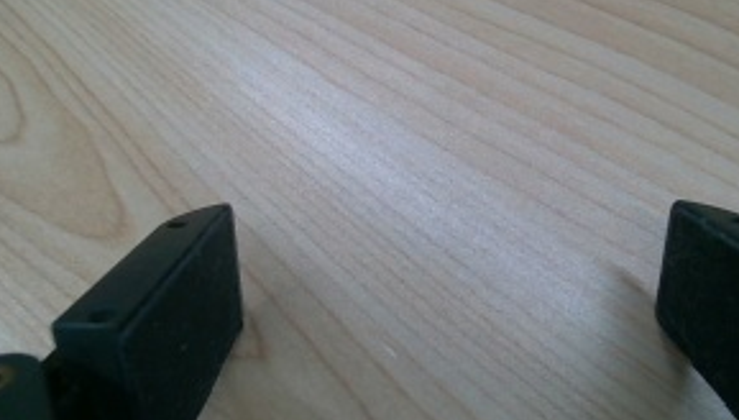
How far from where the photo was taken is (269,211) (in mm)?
117

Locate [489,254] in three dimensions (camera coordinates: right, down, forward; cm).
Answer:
(2.4, 0.9, 11.1)

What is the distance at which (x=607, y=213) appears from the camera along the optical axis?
11.4cm

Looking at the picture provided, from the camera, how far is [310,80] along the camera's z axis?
0.432ft

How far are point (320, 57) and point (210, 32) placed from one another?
0.029 m

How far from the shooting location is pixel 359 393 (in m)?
0.100

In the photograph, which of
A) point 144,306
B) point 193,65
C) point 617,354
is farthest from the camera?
point 193,65

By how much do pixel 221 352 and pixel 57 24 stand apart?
0.348 feet

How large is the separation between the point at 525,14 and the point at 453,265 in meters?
0.072

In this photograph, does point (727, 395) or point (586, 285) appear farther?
point (586, 285)

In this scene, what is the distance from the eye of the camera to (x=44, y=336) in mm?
107

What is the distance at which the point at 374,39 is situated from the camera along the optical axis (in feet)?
0.450

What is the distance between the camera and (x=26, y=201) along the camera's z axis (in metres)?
0.120

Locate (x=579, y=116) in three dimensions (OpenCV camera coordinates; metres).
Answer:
(0.049, -0.022, 0.125)

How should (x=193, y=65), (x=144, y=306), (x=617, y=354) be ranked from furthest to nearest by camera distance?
(x=193, y=65)
(x=617, y=354)
(x=144, y=306)

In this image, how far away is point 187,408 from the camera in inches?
2.84

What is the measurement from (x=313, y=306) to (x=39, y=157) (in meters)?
0.070

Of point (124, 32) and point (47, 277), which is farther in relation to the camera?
point (124, 32)

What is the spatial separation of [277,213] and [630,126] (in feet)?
0.267

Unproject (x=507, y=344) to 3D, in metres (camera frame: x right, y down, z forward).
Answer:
(0.026, 0.025, 0.102)

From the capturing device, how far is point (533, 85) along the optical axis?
12.9 cm

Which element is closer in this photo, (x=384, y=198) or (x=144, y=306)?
(x=144, y=306)

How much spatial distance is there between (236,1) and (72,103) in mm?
47
